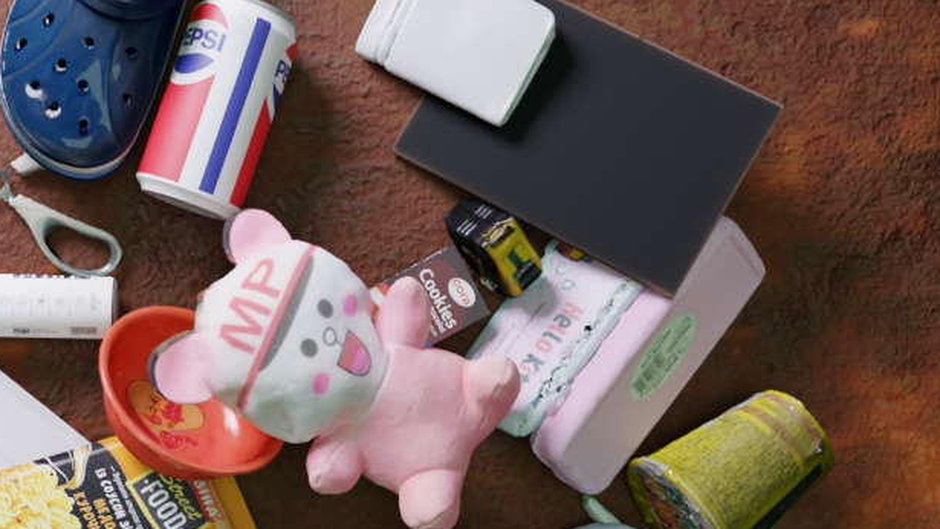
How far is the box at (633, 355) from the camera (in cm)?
93.9
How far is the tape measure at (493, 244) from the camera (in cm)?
91.7
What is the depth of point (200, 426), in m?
0.864
